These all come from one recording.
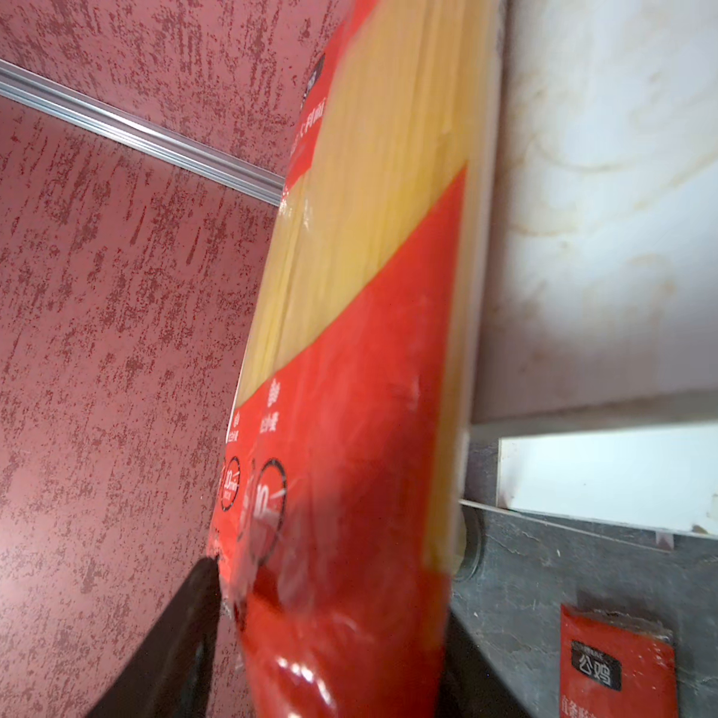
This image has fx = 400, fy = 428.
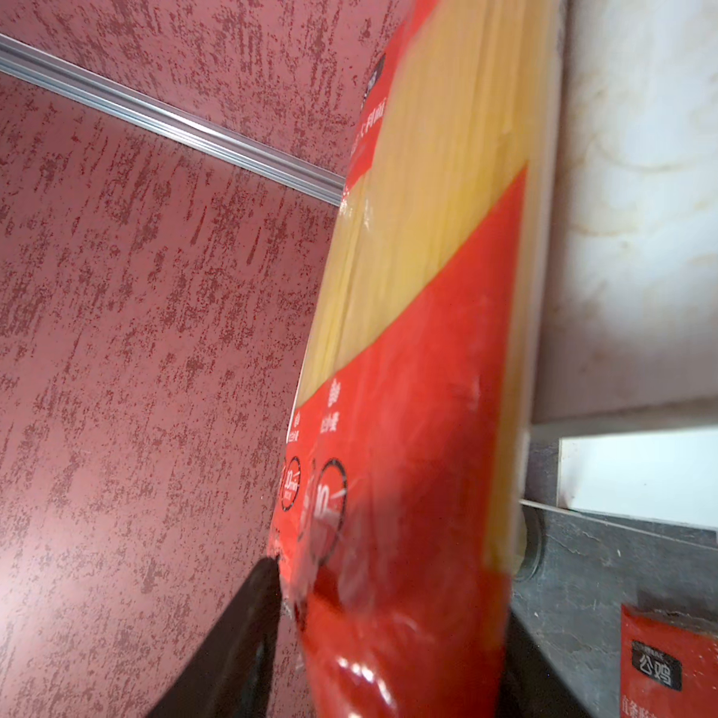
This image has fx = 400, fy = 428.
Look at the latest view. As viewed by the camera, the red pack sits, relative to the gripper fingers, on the right.
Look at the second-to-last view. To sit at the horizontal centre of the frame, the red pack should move left.
